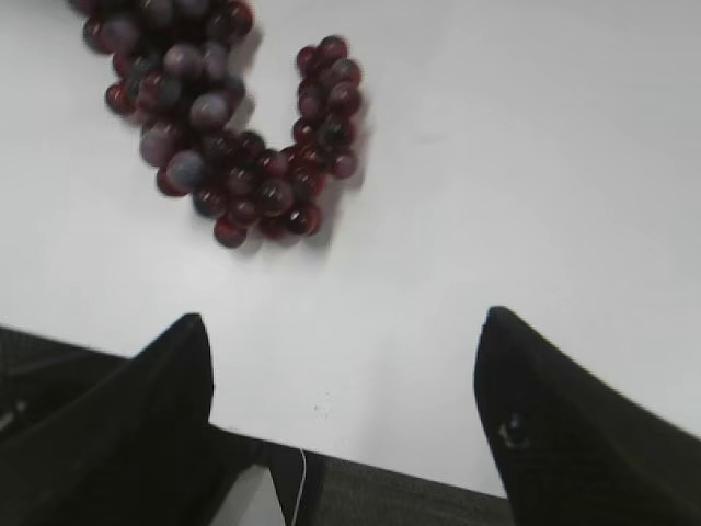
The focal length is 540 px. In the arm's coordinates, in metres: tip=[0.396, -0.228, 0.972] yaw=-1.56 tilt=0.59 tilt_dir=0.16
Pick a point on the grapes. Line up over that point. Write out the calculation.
Grapes: at (225, 144)
Spot straight below the gripper: (375, 337)
Offset right in the image: about -0.069 m
Offset up in the image: about 0.094 m
Image right, in the arm's axes = (cos(yaw), sin(yaw)) = (cos(-1.56), sin(-1.56)) = (0.011, -1.000)
Image up, in the arm's axes = (-sin(yaw), cos(yaw)) = (1.000, 0.011)
Move = offset right * image right + offset up * image up = -0.069 * (0.011, -1.000) + 0.094 * (1.000, 0.011) = (0.093, 0.070) m
Target = tip + move = (0.396, -0.228) + (0.093, 0.070) = (0.489, -0.158) m
Length of the move = sqrt(0.093^2 + 0.070^2) = 0.116 m
Lined up to begin with (within 0.02 m)? 0.116 >= 0.02, so no
